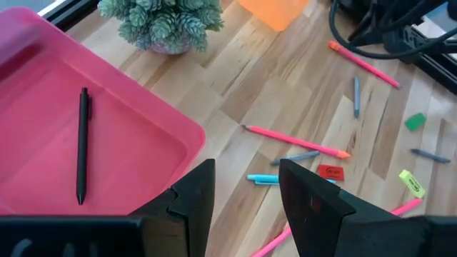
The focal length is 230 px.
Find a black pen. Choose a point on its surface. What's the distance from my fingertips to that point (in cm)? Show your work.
Where the fingertips would meet: at (251, 171), depth ≈ 11.0 cm
Black pen: at (84, 99), depth ≈ 29.4 cm
Forward = object depth - fingertip depth = 29.4 - 11.0 = 18.4 cm
Right of the fingertips ≈ -19.7 cm
Down from the fingertips ≈ -5.9 cm
Straight-line distance = √(forward² + right² + down²) = √(18.4² + (-19.7)² + (-5.9)²) = 27.6 cm
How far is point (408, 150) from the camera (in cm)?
43.2
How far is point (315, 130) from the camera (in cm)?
38.8
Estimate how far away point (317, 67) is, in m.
0.434
